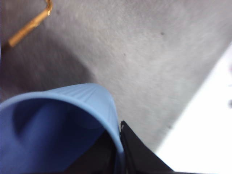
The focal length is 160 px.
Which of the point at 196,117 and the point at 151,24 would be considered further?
the point at 196,117

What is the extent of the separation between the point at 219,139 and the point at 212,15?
0.246 metres

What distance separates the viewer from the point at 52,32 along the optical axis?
21.9cm

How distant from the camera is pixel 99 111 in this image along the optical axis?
0.124 m

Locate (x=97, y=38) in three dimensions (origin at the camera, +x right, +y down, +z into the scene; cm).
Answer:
(-3.1, -7.1, 24.0)

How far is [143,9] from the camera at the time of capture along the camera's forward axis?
268mm

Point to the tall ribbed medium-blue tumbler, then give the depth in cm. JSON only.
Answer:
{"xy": [54, 126], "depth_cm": 16.6}

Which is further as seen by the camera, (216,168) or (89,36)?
(216,168)

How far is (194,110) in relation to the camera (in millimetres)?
308

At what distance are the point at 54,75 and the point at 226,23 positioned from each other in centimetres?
34.8

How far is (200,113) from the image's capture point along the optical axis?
1.028 ft

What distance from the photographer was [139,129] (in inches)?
10.54

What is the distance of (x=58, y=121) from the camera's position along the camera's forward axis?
0.175 meters

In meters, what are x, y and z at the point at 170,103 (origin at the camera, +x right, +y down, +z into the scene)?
(0.091, 0.028, 0.289)

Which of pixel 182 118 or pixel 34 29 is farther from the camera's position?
pixel 182 118

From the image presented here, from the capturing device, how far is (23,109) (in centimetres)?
11.3

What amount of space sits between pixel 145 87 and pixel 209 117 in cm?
15.5

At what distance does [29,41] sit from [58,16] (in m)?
0.051
